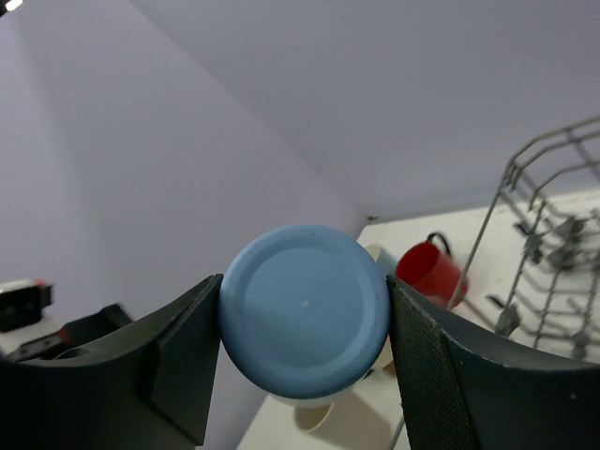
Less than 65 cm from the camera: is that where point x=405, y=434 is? yes
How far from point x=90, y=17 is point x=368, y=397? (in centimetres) around 95.4 cm
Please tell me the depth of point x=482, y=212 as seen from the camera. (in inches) around 26.9 in
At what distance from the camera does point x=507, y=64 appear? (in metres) around 0.478 m
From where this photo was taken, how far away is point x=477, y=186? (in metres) around 0.698 m
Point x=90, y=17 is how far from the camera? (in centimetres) around 79.1 cm
